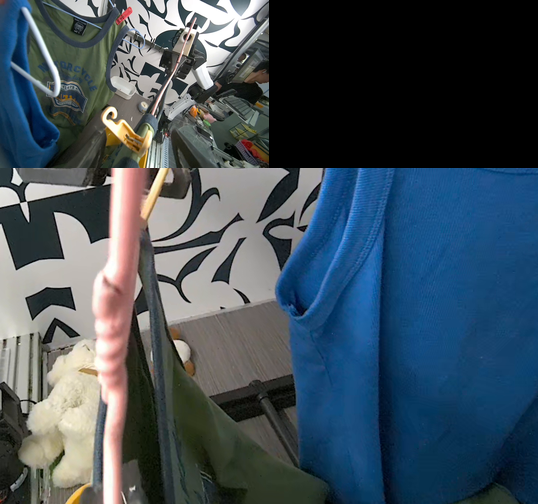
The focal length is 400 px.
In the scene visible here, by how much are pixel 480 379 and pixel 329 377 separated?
0.409 ft

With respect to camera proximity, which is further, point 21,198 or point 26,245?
point 26,245

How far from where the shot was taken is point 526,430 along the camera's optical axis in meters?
0.533

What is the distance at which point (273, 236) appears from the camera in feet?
2.951

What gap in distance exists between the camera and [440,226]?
0.339 meters

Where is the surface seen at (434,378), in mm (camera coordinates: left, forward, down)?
(-134, 436, 31)

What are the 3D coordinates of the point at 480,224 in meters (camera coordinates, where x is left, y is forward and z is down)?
(-0.139, 0.344, -0.077)

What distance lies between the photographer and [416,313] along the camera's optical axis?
387mm

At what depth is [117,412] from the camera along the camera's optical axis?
0.075 meters

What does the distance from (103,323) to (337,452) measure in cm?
45.1

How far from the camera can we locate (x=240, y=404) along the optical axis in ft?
2.241

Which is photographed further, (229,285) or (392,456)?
(229,285)

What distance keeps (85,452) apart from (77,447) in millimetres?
14

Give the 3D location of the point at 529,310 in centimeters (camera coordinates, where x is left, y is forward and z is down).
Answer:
(-19.0, 40.5, -2.3)

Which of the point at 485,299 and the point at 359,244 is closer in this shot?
the point at 359,244

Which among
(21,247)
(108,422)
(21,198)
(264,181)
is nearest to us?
(108,422)

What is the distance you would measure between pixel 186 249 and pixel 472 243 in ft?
1.883

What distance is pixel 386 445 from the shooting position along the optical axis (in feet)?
1.597

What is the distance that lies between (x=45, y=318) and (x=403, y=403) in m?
0.670

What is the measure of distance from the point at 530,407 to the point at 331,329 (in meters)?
0.232

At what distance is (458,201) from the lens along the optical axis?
328 millimetres

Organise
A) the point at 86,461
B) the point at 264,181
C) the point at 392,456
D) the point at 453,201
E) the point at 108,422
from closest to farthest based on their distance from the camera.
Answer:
the point at 108,422 < the point at 453,201 < the point at 392,456 < the point at 86,461 < the point at 264,181

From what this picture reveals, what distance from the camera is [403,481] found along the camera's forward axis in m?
0.530
